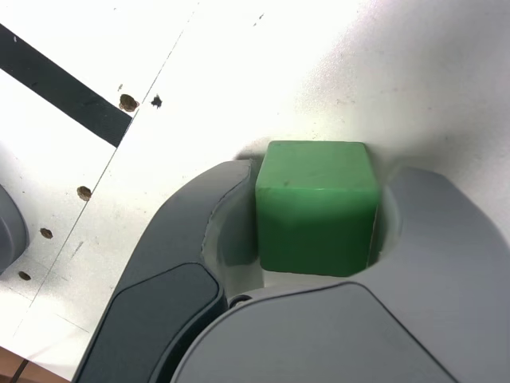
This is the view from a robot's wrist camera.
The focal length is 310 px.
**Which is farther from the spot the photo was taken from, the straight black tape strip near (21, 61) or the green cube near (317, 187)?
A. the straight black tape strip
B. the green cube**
A.

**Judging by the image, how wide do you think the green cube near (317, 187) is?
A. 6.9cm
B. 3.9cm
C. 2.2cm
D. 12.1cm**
B.

